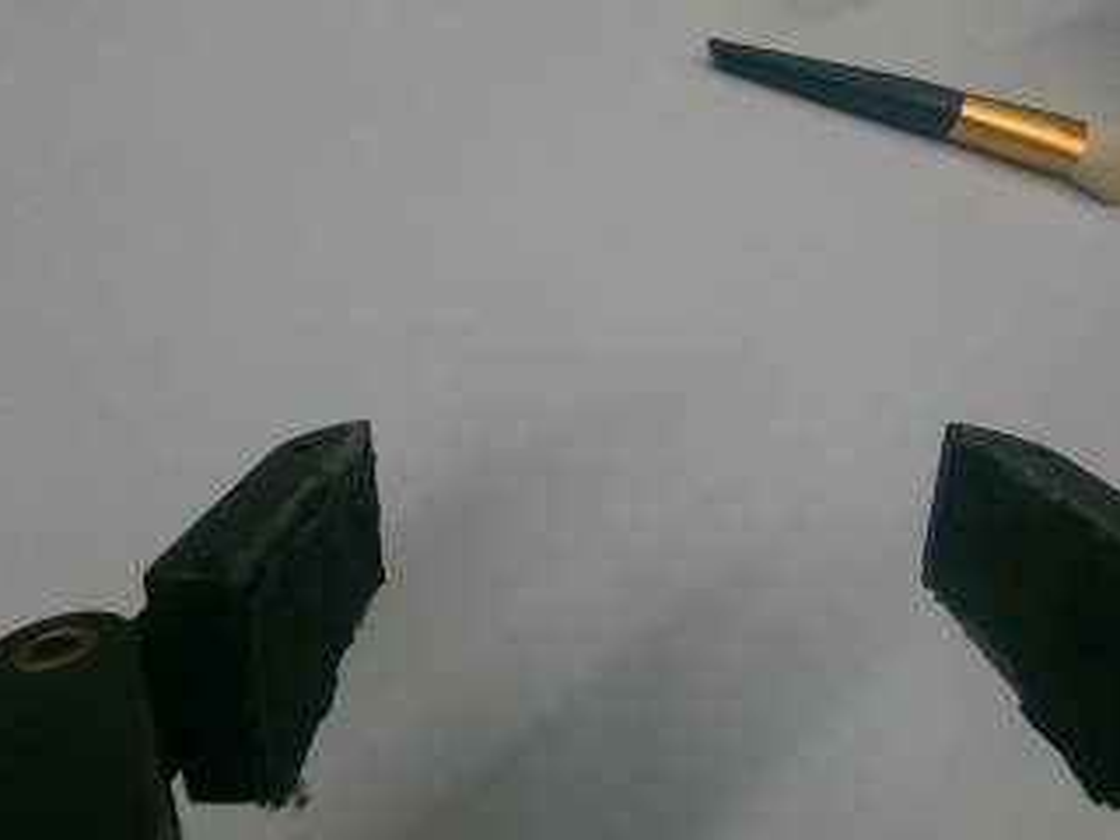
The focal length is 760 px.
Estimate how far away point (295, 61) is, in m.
0.289
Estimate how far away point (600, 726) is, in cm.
16.5
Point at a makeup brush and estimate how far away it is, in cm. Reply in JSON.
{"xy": [1104, 155], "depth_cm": 27.7}
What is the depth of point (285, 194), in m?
0.248
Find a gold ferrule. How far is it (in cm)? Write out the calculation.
Location: (1037, 138)
Endpoints: (960, 119), (1082, 150)
Apparent size = sqrt((1082 - 960)^2 + (150 - 119)^2) = 126 px
Physical size ≈ 4.5 cm
Depth = focal length * physical size / apparent size = 760 * 4.5 / 126 = 27.1 cm
